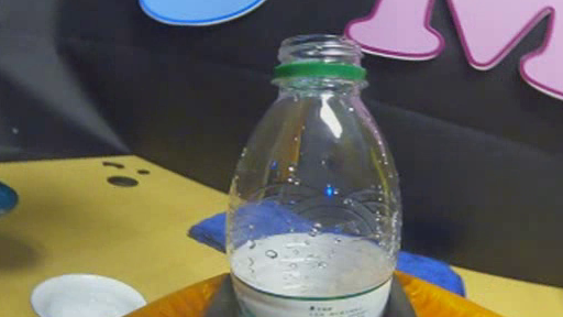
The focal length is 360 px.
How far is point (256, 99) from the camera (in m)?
0.60
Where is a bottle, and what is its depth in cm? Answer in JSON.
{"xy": [316, 196], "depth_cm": 11.2}
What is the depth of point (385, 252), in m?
0.12
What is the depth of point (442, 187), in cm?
51.2
